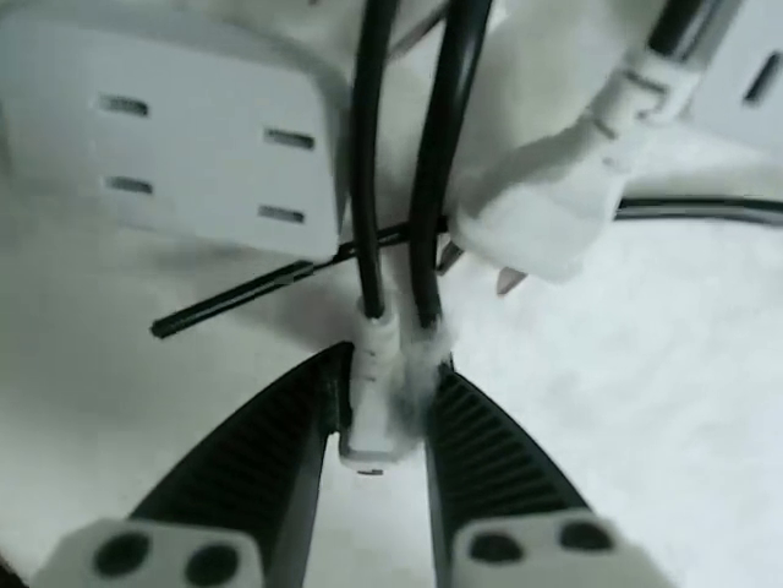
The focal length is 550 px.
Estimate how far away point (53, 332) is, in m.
0.116
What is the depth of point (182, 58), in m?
0.067
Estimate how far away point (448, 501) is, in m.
0.090
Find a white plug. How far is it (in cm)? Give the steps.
Pixel: (536, 211)
Endpoints: (497, 265), (639, 53)
Size in the image = √((639 - 497)² + (265 - 53)²) = 255 px
Actual size ≈ 3.5 cm
Depth = focal length × actual size / size in the image = 550 × 3.5 / 255 = 7.5 cm
